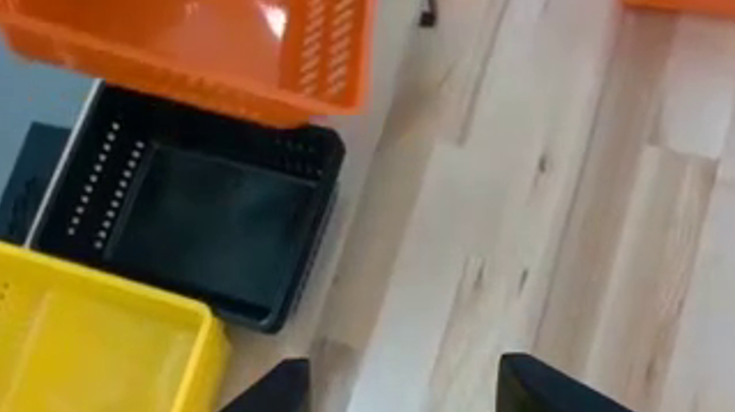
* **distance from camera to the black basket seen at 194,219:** 0.479 m
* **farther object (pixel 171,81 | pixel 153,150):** pixel 153,150
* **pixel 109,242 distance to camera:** 0.473 m
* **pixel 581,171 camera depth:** 0.486 m
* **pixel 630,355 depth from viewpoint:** 0.443 m
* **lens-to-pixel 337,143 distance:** 0.408 m
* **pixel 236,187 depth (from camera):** 0.481 m
